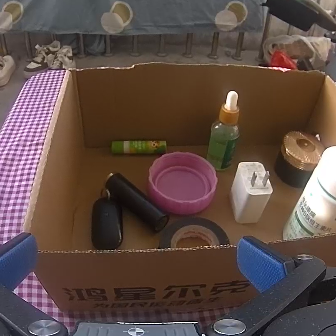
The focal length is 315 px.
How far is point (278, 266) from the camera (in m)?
0.097
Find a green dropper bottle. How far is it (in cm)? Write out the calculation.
Pixel: (225, 134)
Edges: (211, 127), (238, 132)
Size in the image = √((238 − 211)² + (132 − 127)²) = 27 px
True size ≈ 2.9 cm
Depth = focal length × true size ÷ size in the image = 315 × 2.9 ÷ 27 = 33.8 cm
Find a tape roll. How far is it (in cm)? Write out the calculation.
Pixel: (196, 232)
Edges: (162, 233), (223, 230)
Size in the image = √((223 − 162)² + (233 − 230)²) = 61 px
True size ≈ 5.6 cm
Depth = focal length × true size ÷ size in the image = 315 × 5.6 ÷ 61 = 28.9 cm
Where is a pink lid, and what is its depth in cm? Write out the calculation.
Pixel: (182, 183)
Edges: (148, 181), (216, 186)
Size in the image = √((216 − 148)² + (186 − 181)²) = 68 px
True size ≈ 6.6 cm
Depth = focal length × true size ÷ size in the image = 315 × 6.6 ÷ 68 = 30.6 cm
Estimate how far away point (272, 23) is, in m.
1.452
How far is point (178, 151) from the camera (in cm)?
36.1
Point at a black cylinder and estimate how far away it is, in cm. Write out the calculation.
Pixel: (137, 201)
Edges: (107, 178), (165, 225)
Size in the image = √((165 − 107)² + (225 − 178)²) = 75 px
True size ≈ 7.2 cm
Depth = focal length × true size ÷ size in the image = 315 × 7.2 ÷ 75 = 30.2 cm
